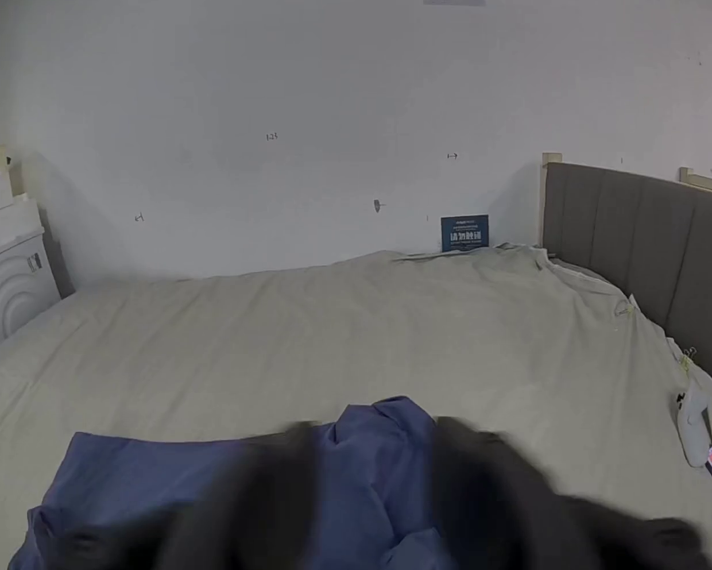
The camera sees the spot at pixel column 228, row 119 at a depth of 1015 mm.
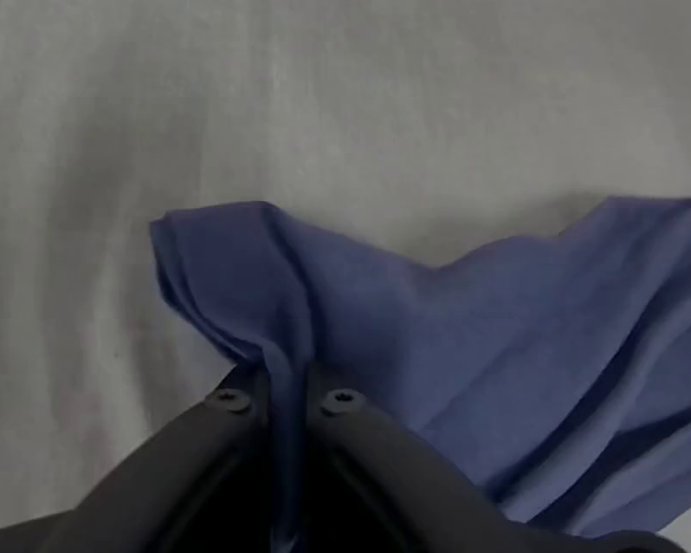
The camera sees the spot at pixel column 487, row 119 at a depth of 198 mm.
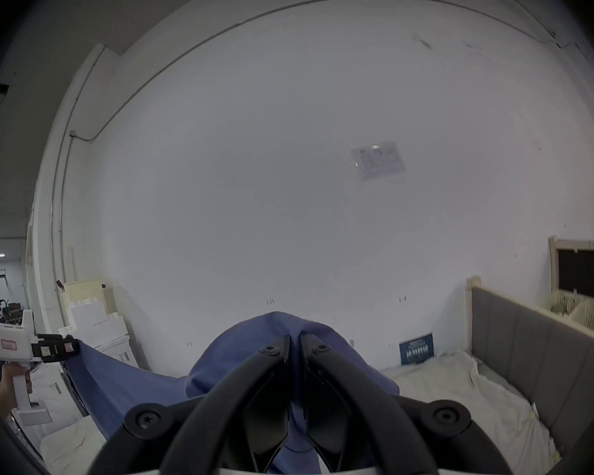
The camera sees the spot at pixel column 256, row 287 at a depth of 973 mm.
